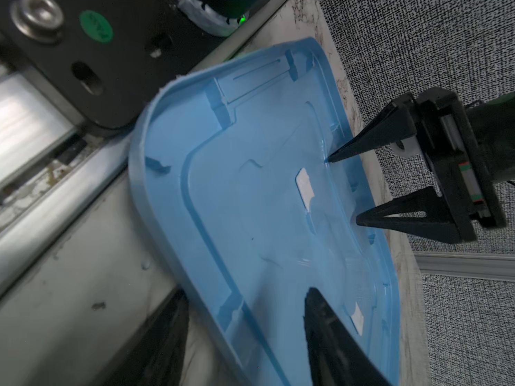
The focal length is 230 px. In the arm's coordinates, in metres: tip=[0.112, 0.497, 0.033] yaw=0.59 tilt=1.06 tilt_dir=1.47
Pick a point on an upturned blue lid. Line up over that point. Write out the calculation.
Upturned blue lid: at (243, 189)
Where the gripper would land: (218, 300)
Gap right in the image ≈ 0.015 m
Gap up in the image ≈ 0.049 m
Image right, in the arm's axes = (cos(yaw), sin(yaw)) = (cos(0.59), sin(0.59)) = (0.831, 0.556)
Image up, in the arm's axes = (-sin(yaw), cos(yaw)) = (-0.556, 0.831)
Move = gap right * image right + gap up * image up = 0.015 * (0.831, 0.556) + 0.049 * (-0.556, 0.831) = (-0.015, 0.049) m
New position = tip + move = (0.112, 0.497) + (-0.015, 0.049) = (0.097, 0.546) m
Distance to move = sqrt((-0.015)^2 + 0.049^2) = 0.051 m
Lined up before the move (within 0.02 m)? 0.051 >= 0.02, so no
